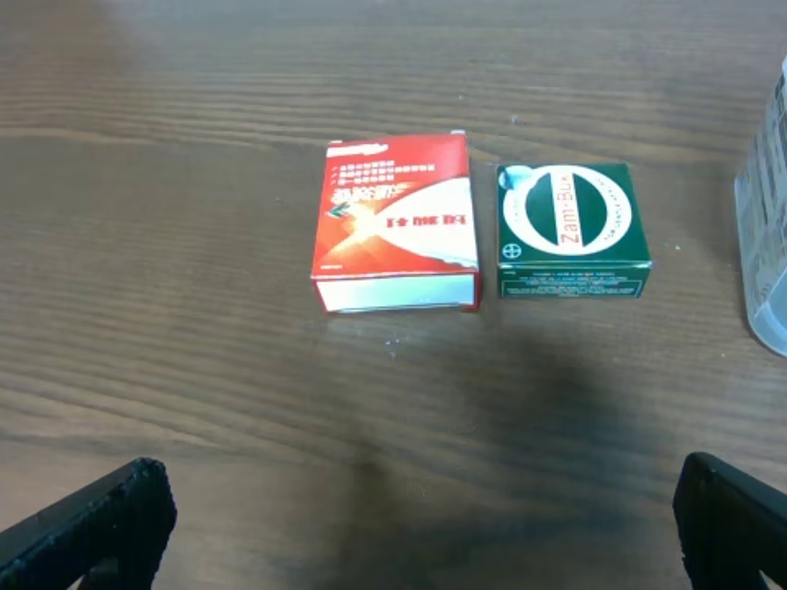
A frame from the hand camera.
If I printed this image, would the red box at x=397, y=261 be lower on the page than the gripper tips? no
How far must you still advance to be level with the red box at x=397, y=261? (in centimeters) 13.9
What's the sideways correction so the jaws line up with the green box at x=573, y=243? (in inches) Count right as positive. 2.7
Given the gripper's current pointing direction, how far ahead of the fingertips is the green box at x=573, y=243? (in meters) 0.143
